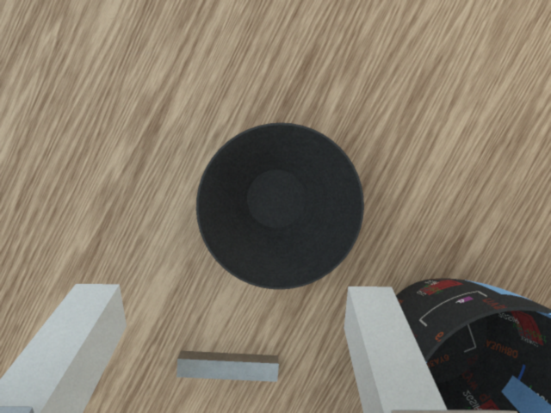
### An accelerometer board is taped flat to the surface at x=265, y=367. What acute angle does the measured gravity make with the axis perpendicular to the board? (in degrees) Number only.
2

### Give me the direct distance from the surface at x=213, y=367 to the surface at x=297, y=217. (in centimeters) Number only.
16.0

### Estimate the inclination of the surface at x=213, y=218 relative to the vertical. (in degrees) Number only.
25

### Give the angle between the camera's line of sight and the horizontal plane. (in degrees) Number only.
82

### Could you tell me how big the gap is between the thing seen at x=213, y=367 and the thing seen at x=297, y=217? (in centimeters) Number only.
10.0

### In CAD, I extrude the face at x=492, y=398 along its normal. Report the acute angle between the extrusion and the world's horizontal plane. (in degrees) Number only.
12

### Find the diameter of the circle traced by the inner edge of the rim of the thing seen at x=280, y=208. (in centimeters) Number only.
12.4

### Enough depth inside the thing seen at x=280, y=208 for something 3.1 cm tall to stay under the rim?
Yes

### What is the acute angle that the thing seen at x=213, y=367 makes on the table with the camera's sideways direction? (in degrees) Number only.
5

